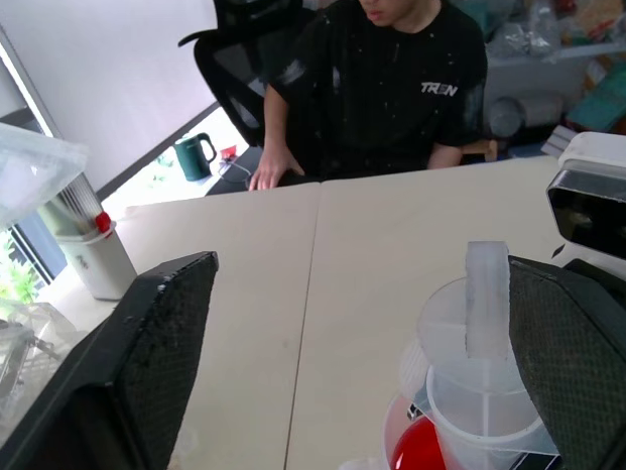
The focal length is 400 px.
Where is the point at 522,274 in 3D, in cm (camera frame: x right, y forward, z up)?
(4.6, 8.7, -0.9)

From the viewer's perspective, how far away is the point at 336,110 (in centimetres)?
92.2

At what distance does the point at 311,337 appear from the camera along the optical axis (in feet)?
1.345

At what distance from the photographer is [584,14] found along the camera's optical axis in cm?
131.2

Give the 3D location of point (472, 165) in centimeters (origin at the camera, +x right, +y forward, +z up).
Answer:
(29.3, 73.2, 12.8)

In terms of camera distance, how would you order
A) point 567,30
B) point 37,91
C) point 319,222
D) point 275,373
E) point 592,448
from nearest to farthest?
1. point 592,448
2. point 275,373
3. point 319,222
4. point 37,91
5. point 567,30

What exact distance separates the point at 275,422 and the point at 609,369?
1.039 ft

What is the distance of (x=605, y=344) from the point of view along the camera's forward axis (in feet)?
0.205

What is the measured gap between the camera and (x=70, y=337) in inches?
11.36

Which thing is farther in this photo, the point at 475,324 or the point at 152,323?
the point at 475,324

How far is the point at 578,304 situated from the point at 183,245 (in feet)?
1.893

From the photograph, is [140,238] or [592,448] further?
[140,238]

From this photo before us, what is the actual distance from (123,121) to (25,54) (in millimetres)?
275

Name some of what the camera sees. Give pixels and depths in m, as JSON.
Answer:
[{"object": "black shirt", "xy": [386, 85], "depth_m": 0.881}]

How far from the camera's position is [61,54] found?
0.911 m

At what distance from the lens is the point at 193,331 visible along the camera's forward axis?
0.082m

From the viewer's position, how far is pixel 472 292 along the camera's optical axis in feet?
0.315

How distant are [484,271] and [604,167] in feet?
0.304
